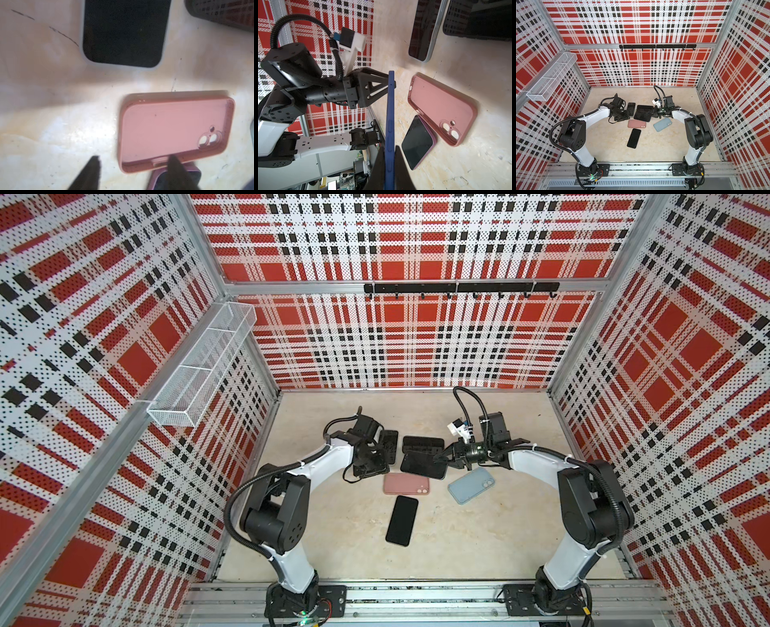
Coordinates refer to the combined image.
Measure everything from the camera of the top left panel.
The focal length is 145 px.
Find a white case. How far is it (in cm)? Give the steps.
Position in the image: (125, 17)
Endpoints: (83, 8), (169, 11)
Size in the image = sqrt((169 - 83)^2 + (11 - 8)^2) = 86 px
True size: about 7.0 cm
Distance from the camera = focal length * true size / size in the image = 145 * 7.0 / 86 = 11.8 cm
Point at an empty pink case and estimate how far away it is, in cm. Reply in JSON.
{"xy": [169, 128], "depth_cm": 17.0}
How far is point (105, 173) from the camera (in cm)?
15.4
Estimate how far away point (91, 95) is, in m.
0.13
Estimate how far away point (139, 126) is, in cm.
15.4
